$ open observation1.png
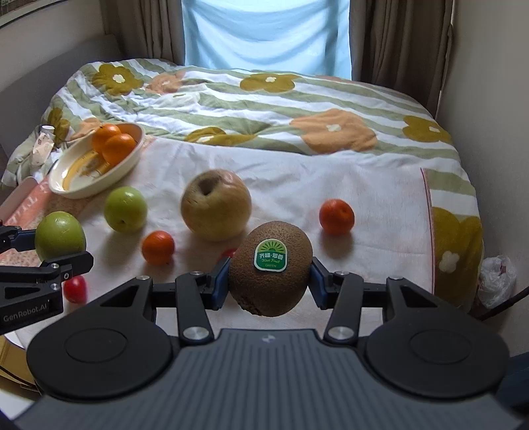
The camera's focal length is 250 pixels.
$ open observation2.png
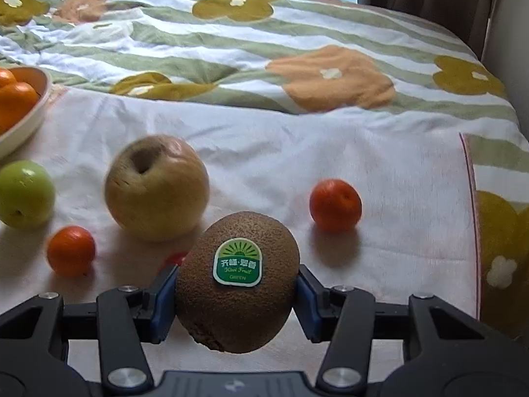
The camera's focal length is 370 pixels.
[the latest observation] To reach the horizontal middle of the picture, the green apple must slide right.
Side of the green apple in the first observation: left.
